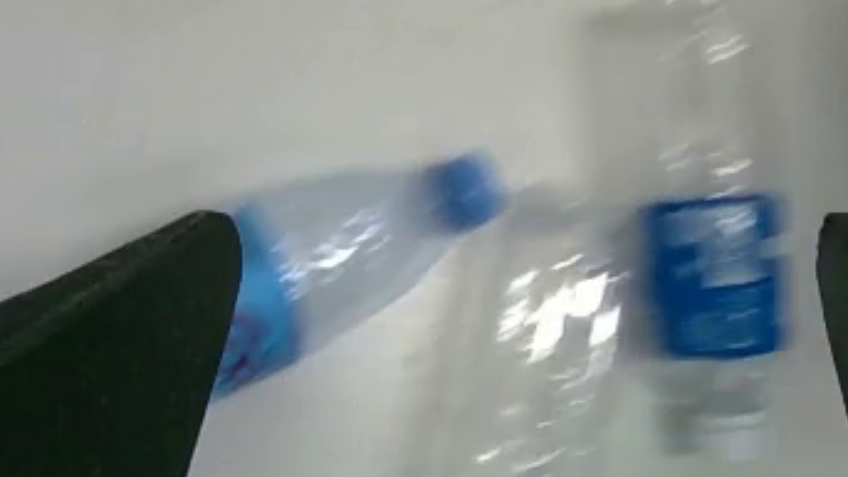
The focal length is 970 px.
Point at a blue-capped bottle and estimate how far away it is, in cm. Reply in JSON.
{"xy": [339, 243], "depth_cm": 40.8}
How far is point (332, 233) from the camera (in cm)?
40.8
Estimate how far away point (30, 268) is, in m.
0.36
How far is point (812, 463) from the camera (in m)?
0.47
